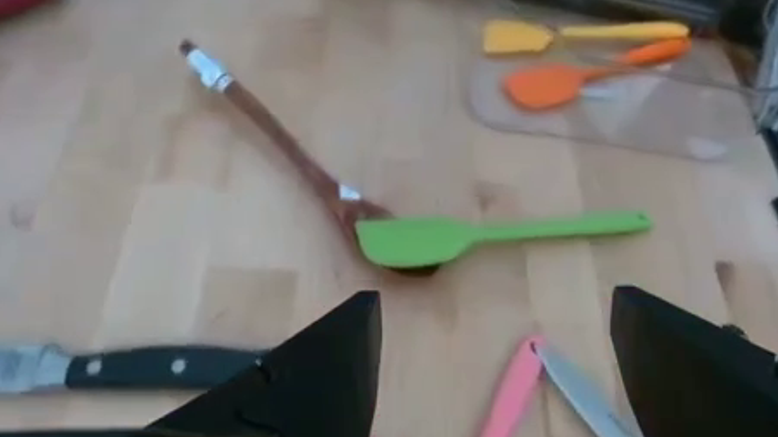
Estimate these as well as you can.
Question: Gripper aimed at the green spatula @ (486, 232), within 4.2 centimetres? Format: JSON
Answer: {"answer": false}

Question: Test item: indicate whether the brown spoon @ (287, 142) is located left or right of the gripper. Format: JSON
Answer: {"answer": "left"}

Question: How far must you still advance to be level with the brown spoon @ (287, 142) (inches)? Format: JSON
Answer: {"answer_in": 9.5}

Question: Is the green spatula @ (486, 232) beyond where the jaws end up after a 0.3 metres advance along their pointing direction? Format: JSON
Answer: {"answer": false}

